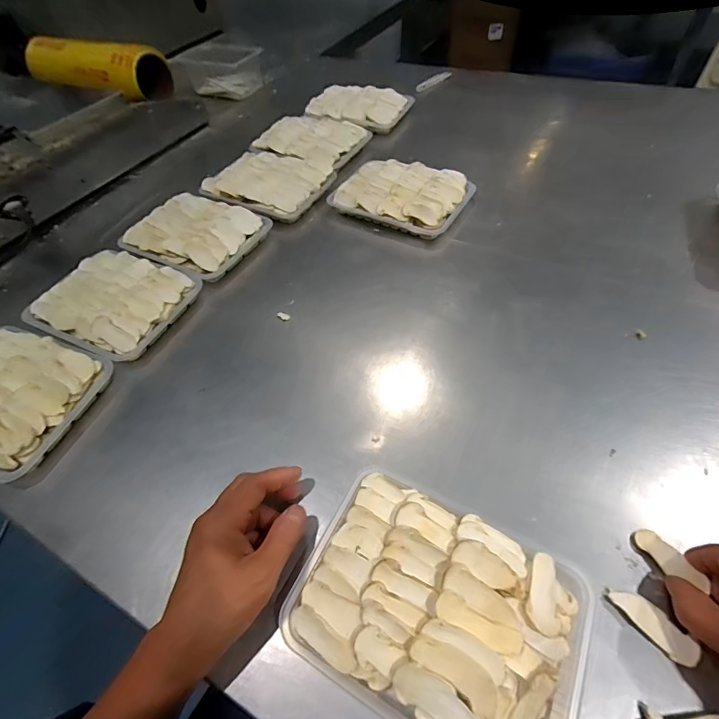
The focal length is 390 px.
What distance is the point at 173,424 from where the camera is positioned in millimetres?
364

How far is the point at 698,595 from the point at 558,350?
355mm

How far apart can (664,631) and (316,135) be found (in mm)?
739

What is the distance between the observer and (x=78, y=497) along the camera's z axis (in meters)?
0.342

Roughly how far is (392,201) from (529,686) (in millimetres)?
511

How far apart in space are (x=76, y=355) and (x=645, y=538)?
1.748 ft

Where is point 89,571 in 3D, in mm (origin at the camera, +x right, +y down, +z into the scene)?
(-214, 168, 306)

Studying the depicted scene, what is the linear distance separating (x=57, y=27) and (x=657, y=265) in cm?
125.1

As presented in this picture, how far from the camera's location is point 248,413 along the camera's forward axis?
383 millimetres

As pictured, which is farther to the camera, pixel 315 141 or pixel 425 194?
pixel 315 141

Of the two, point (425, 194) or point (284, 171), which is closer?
point (425, 194)

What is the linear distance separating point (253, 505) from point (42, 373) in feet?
0.913

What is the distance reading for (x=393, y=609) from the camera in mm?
252

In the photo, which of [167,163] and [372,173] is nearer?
[372,173]

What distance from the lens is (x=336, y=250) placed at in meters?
0.517

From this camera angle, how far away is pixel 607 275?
1.644ft

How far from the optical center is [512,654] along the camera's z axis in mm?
241

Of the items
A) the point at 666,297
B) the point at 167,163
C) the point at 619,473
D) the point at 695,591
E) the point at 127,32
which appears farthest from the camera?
the point at 127,32

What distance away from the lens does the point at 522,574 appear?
26.4 centimetres

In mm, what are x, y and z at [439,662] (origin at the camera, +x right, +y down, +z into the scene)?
(49, 184, 234)

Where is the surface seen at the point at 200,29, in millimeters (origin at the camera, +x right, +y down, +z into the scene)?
(-471, -982, 1146)

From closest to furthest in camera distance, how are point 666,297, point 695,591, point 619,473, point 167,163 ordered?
1. point 695,591
2. point 666,297
3. point 619,473
4. point 167,163

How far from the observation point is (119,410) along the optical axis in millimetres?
386
